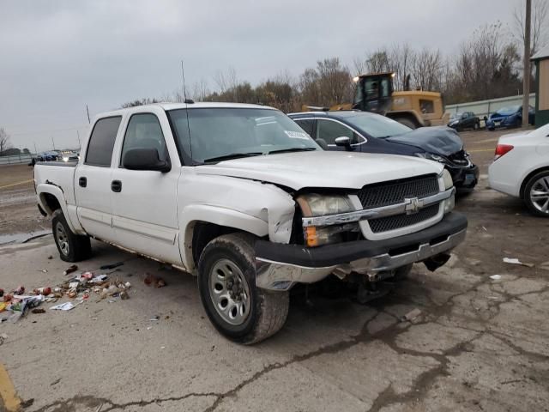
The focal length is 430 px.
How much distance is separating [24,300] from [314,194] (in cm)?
345

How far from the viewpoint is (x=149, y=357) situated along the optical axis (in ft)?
10.8

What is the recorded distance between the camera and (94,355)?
340cm

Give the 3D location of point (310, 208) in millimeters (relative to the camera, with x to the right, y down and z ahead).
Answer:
(238, 14, 2824)

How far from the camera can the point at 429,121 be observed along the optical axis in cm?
1692

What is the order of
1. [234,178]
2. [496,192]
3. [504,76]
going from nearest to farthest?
[234,178]
[496,192]
[504,76]

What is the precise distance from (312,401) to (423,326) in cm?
127

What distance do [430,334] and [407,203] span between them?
1.04 metres

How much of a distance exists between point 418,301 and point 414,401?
1.47m

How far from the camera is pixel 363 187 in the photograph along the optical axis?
2.95m

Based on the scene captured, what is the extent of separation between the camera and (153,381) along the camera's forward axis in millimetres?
2969

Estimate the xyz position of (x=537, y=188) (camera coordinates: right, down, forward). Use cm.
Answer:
(383, -26, 630)

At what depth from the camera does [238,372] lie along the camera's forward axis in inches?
118

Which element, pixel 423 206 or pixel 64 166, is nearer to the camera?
pixel 423 206

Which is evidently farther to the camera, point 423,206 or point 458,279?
point 458,279

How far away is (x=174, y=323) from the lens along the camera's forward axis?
3850mm

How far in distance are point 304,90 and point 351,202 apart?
39835mm

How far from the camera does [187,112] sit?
13.4ft

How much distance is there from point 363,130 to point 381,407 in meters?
5.78

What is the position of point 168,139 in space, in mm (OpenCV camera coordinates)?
(-943, -592, 3848)

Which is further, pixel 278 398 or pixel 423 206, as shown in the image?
pixel 423 206

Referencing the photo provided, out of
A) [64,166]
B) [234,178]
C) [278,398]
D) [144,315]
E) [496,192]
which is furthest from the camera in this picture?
[496,192]

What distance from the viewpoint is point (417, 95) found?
57.3ft
